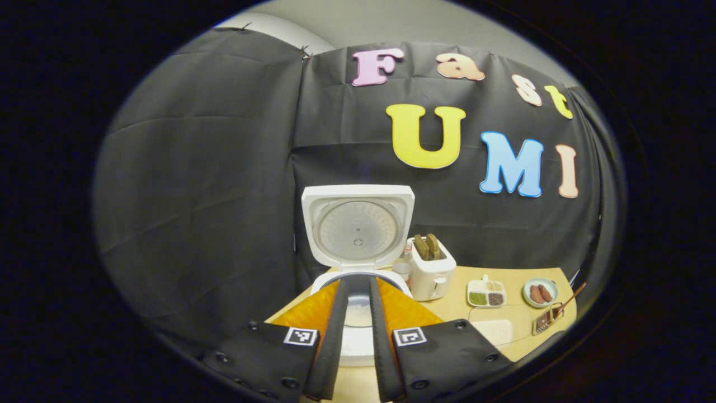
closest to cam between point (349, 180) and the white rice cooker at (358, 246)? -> the white rice cooker at (358, 246)
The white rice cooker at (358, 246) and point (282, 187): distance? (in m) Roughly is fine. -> ~0.64 m
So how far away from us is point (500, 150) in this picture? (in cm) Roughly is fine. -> ~58 cm
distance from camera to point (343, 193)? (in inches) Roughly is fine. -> ~16 in
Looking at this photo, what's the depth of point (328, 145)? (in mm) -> ~908 mm
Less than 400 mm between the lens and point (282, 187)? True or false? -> false
